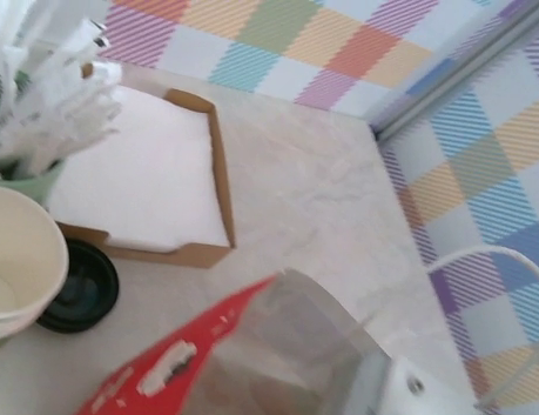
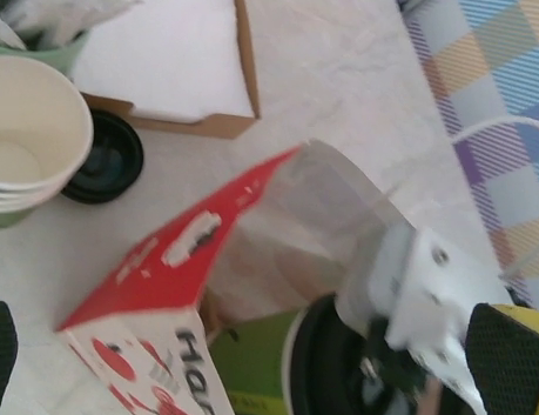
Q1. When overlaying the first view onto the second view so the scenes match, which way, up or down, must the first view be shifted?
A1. up

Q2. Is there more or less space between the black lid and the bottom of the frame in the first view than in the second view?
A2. less

